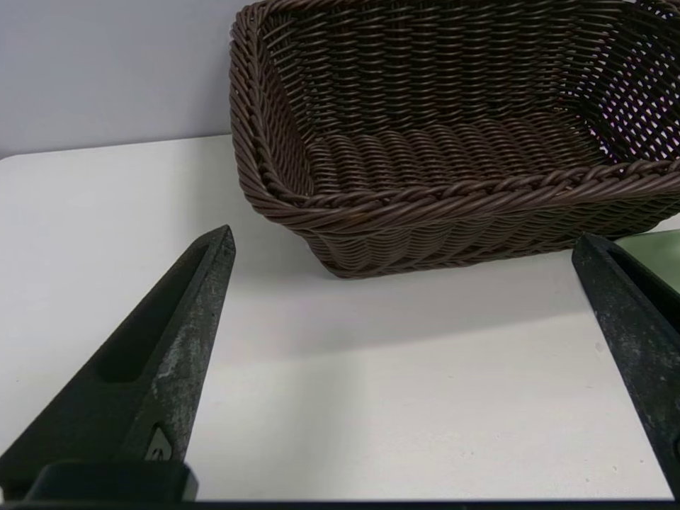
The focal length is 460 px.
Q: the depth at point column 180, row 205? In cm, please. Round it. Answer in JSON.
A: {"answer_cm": 34}
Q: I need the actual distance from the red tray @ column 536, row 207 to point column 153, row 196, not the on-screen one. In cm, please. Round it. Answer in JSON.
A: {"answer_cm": null}
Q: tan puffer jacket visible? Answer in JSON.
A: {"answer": false}
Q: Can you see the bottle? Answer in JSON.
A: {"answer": false}
